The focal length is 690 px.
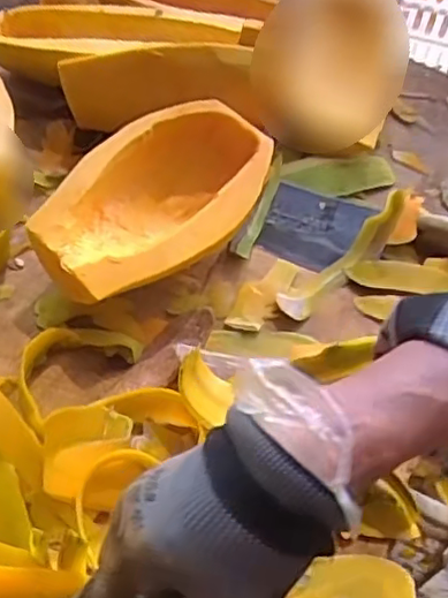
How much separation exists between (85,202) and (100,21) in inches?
11.29

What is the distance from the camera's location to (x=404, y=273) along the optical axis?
0.625m

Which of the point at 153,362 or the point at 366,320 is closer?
the point at 153,362

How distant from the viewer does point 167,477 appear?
277 mm

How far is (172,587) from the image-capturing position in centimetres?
25.3

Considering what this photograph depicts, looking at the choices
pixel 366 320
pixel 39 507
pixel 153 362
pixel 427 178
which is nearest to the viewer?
pixel 39 507

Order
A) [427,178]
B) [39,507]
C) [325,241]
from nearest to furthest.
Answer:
[39,507] → [325,241] → [427,178]

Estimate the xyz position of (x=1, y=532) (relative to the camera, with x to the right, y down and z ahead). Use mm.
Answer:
(-133, 140, 385)

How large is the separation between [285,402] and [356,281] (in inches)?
14.24

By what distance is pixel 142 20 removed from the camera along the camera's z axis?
74.6 centimetres

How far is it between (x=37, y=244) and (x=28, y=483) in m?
0.195

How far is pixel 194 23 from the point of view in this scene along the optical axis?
0.733m

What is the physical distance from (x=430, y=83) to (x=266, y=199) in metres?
0.375

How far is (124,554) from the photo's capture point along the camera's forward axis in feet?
0.860

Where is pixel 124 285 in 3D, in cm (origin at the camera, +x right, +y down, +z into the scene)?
(-7.4, -0.9, 50.4)

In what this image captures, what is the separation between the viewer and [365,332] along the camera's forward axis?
22.72 inches

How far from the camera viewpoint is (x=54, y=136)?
2.249 ft

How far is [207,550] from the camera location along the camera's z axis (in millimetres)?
252

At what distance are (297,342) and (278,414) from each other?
292mm

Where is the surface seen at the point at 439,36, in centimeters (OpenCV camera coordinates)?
(26.6, -32.4, 95.6)

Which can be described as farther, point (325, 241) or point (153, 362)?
point (325, 241)

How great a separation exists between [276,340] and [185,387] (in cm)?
12.1
